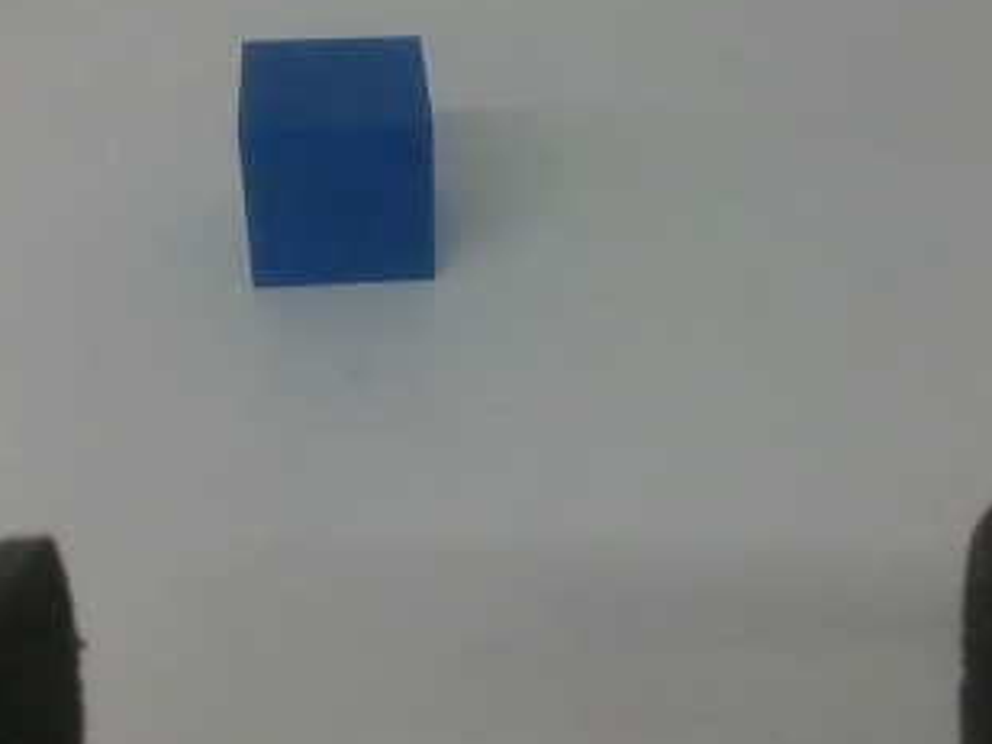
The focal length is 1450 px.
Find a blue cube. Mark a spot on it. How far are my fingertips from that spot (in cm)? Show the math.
Where the fingertips would meet: at (547, 612), depth ≈ 11.9 cm
Blue cube: at (333, 159), depth ≈ 37.8 cm
Forward = object depth − fingertip depth = 37.8 − 11.9 = 25.9 cm
Right of the fingertips ≈ -4.8 cm
Down from the fingertips ≈ -5.5 cm
Distance = √(forward² + right² + down²) = √(25.9² + (-4.8)² + (-5.5)²) = 26.9 cm
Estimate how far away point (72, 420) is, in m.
0.357
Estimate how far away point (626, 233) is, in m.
0.428
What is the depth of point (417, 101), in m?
0.383
